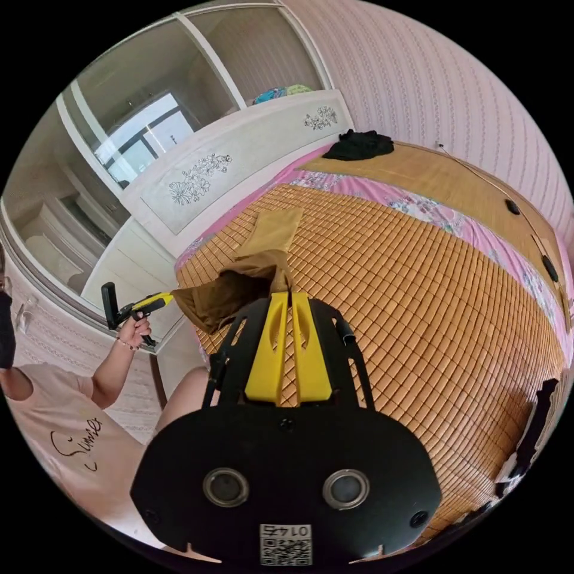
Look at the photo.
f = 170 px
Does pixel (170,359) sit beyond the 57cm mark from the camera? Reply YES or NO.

YES

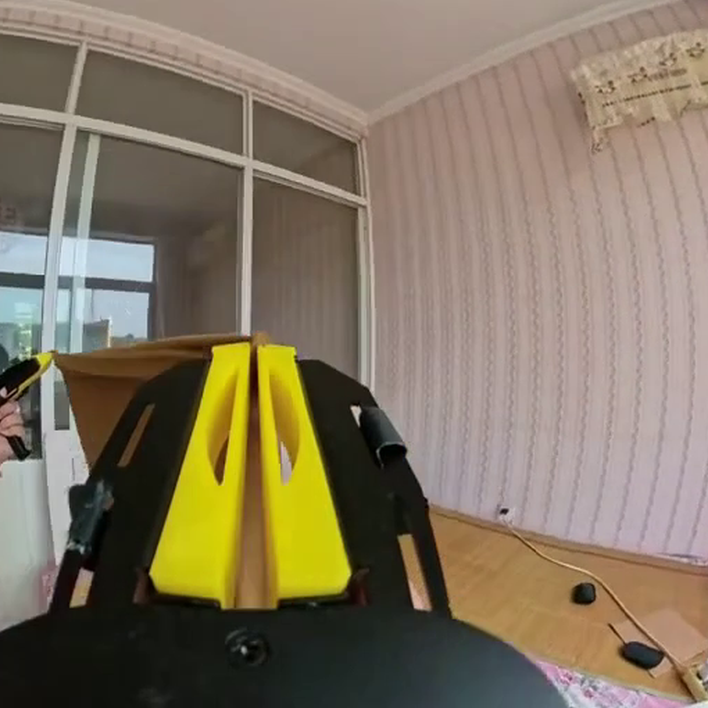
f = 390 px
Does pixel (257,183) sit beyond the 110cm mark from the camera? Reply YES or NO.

YES

